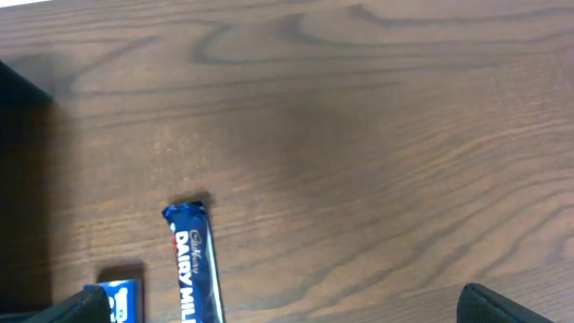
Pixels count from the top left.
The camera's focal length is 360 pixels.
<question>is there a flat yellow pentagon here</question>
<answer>no</answer>
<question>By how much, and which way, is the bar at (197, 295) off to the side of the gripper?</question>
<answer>0.060 metres left, approximately.</answer>
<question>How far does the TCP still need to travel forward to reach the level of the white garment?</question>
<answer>I can't spot any white garment.</answer>
